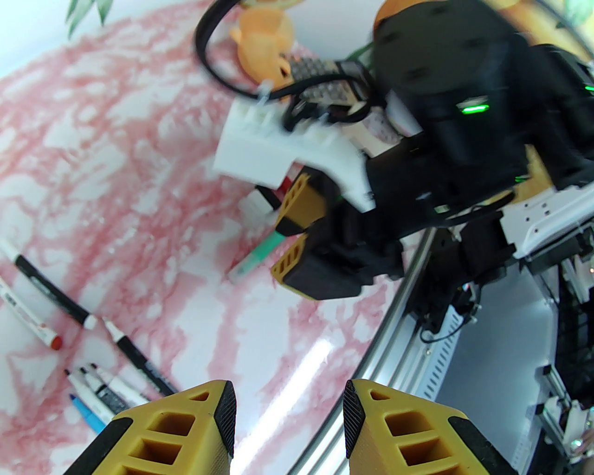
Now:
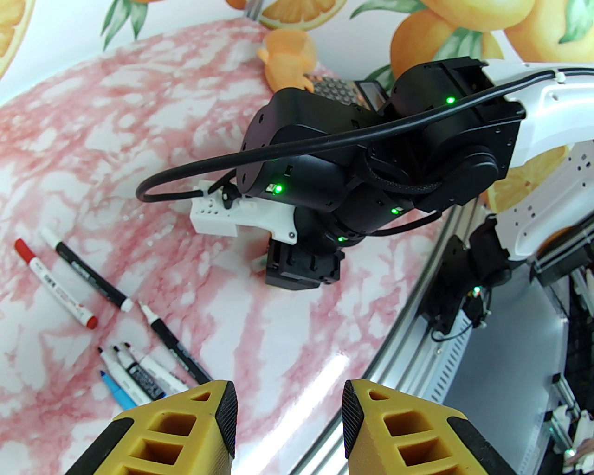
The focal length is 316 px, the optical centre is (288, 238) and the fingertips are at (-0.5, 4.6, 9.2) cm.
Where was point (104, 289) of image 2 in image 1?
[65, 306]
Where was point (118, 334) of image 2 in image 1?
[83, 354]
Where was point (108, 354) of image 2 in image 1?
[76, 376]
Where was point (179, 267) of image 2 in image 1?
[144, 276]
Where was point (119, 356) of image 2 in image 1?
[87, 379]
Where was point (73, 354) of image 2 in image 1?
[41, 377]
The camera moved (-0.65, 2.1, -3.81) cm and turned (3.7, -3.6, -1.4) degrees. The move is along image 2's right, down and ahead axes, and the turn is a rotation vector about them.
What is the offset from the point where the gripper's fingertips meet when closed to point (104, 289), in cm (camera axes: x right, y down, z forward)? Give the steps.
Same point in image 1: (65, 306)
Lens distortion: too large to triangulate
Depth ≈ 27.0 cm
Right of the camera ≈ -18.5 cm
Down from the camera ≈ 5.1 cm
Offset = (right, down, depth) - fingertips = (-18.5, 5.1, 27.0) - (-0.5, 4.6, 9.2) = (-18.0, 0.5, 17.8) cm
Between the fingers? no
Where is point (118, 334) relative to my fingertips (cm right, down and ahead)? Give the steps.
Same point in image 1: (83, 354)
Lens distortion: too large to triangulate
Depth ≈ 26.8 cm
Right of the camera ≈ -17.1 cm
Down from the camera ≈ 9.6 cm
Offset = (right, down, depth) - fingertips = (-17.1, 9.6, 26.8) - (-0.5, 4.6, 9.2) = (-16.6, 5.0, 17.6) cm
Between the fingers? no
